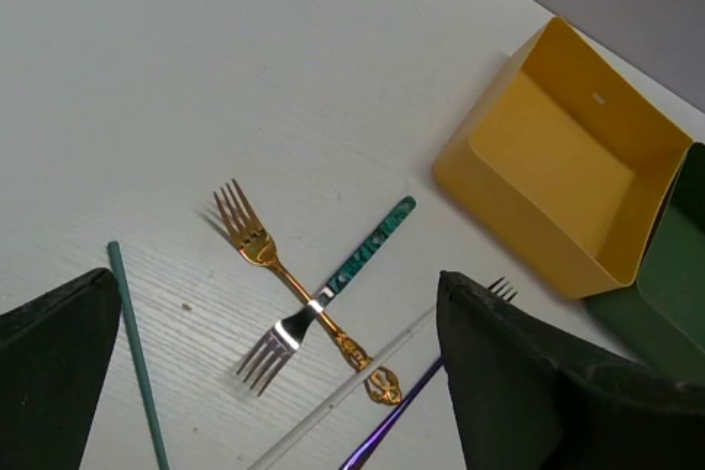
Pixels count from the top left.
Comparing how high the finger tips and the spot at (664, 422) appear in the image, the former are higher.
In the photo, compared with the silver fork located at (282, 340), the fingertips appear higher.
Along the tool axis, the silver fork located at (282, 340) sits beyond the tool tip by 10.8 centimetres.
